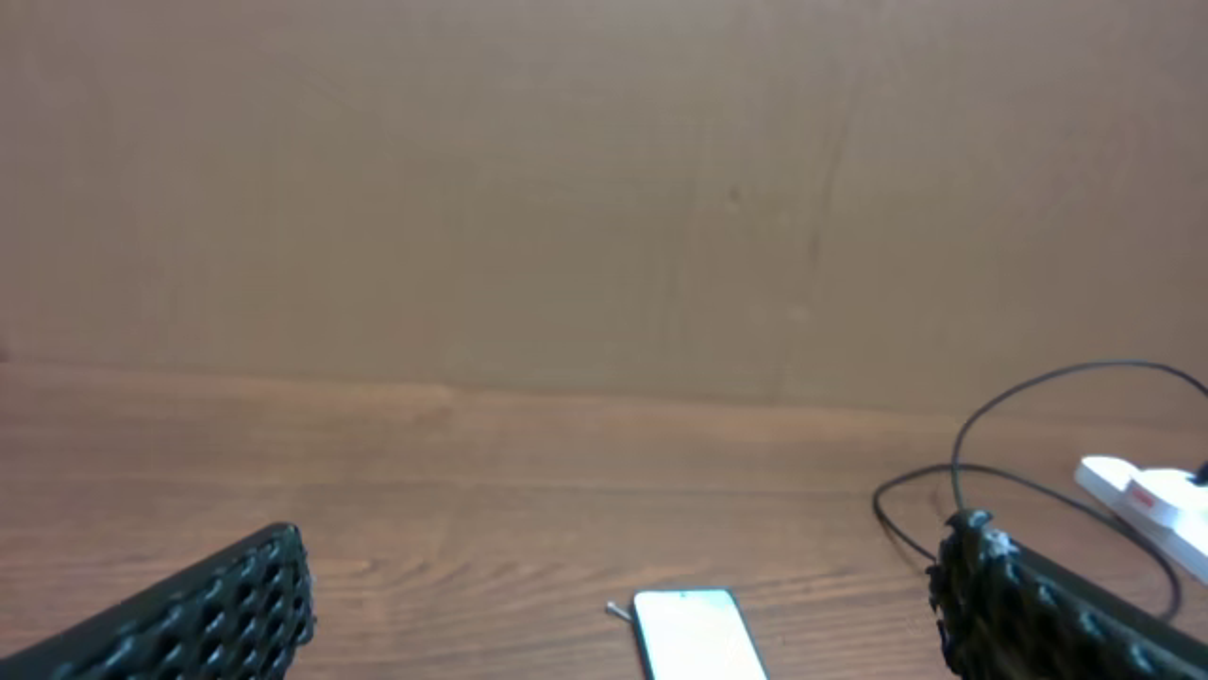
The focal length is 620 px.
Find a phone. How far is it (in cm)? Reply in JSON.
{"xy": [693, 639], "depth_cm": 39.9}
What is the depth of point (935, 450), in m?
0.662
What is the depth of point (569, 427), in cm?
61.7
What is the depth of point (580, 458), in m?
0.575
